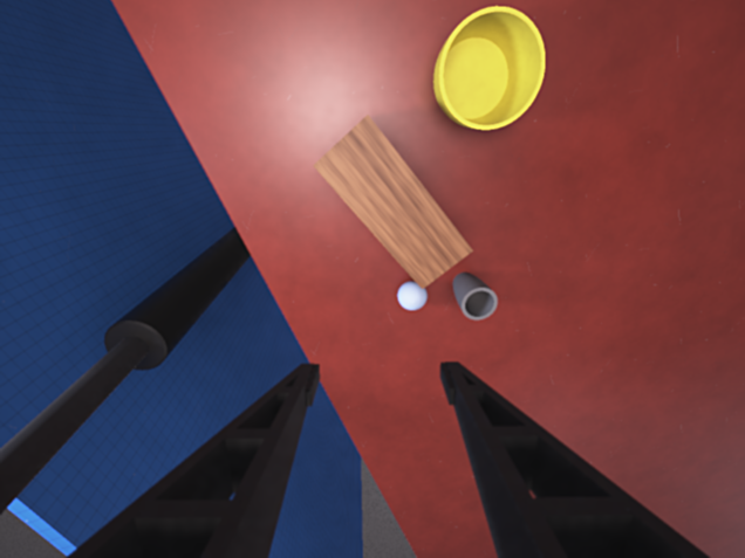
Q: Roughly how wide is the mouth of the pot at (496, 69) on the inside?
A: Roughly 4.1 inches.
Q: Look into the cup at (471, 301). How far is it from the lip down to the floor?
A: Roughly 2.8 inches.
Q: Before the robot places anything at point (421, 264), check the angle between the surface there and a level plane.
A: Roughly 0°.
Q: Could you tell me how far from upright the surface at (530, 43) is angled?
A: Roughly 2°.
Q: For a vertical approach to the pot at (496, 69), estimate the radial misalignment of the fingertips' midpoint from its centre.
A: Roughly 7.6 inches.
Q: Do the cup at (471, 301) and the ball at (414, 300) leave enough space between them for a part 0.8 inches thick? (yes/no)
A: Yes.
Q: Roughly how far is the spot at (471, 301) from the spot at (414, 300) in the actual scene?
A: Roughly 3.5 inches.
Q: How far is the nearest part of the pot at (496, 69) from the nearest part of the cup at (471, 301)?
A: Roughly 7.6 inches.
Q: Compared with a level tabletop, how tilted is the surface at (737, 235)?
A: Roughly 0°.
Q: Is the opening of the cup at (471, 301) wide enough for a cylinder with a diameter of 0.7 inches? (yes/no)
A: Yes.
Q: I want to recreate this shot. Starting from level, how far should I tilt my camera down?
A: Roughly 67°.
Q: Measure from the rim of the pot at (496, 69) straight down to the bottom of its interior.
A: Roughly 2.6 inches.
